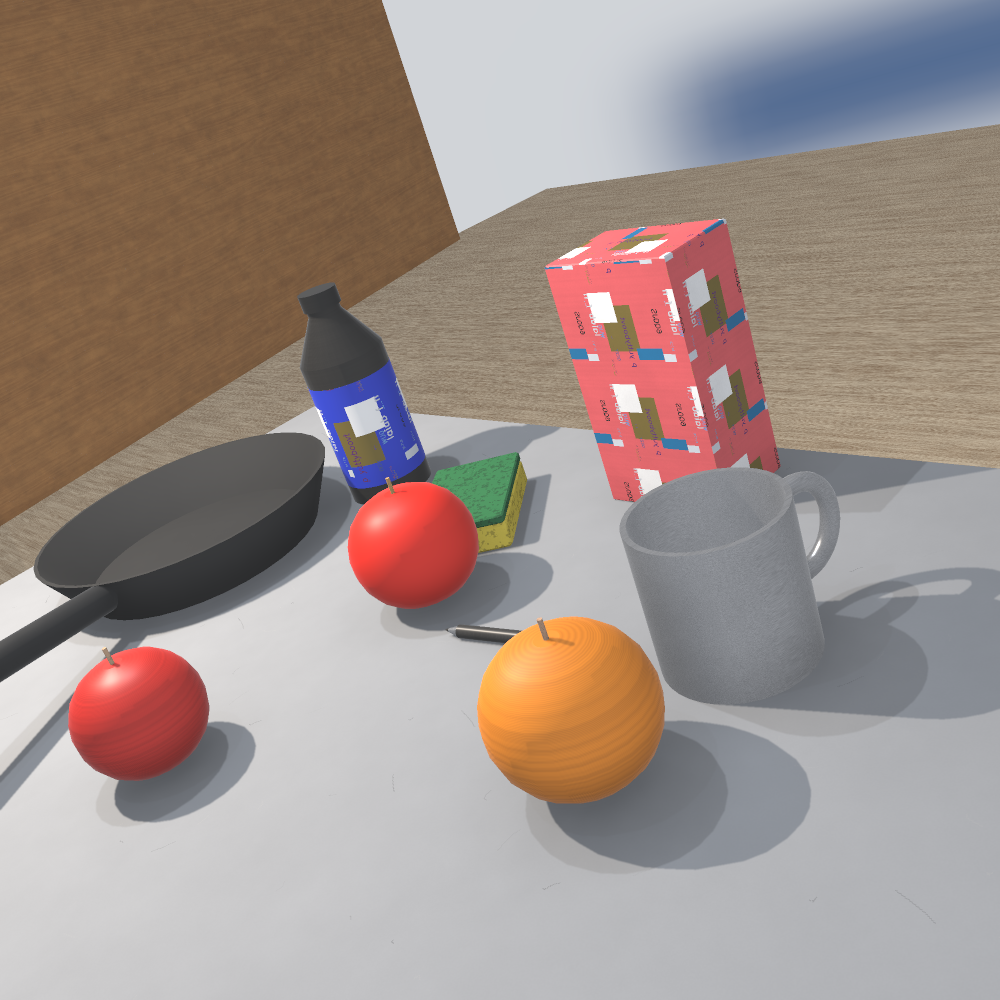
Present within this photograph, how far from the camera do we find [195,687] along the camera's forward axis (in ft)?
1.899

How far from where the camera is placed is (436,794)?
50.0 centimetres

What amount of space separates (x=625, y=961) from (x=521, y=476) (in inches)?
16.76

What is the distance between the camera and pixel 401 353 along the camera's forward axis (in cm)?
436.8

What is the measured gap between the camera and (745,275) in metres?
3.861

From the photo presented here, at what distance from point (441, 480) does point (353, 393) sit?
97 millimetres

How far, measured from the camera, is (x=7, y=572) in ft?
11.427

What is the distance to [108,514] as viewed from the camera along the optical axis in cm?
91.4

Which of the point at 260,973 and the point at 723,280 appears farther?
the point at 723,280

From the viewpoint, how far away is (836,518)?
1.737ft

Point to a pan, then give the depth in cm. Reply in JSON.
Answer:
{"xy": [171, 532], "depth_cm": 91.1}

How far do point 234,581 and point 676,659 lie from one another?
1.286ft

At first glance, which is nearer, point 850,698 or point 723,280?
point 850,698

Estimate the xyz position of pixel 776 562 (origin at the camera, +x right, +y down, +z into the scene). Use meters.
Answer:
(0.121, 0.027, 0.466)

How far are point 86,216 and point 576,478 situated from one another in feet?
13.241

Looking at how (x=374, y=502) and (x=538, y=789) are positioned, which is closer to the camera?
(x=538, y=789)

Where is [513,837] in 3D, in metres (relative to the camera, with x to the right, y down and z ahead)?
(0.006, 0.145, 0.459)

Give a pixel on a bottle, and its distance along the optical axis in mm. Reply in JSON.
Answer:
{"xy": [358, 398], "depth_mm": 799}

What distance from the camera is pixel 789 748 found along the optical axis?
0.455 meters
